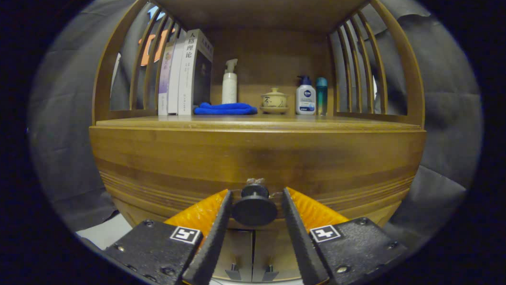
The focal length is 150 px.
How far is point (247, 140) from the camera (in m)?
0.136
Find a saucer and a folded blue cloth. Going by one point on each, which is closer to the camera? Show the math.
Saucer: at (275, 110), depth ≈ 41.6 cm
Folded blue cloth: at (225, 108), depth ≈ 35.0 cm
Compare the depths: 35.0 < 41.6
Answer: folded blue cloth
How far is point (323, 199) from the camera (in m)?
0.142
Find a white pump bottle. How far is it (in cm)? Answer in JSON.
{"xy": [229, 83], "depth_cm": 42.9}
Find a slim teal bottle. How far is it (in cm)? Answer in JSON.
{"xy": [321, 95], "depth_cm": 45.9}
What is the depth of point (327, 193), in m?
0.142
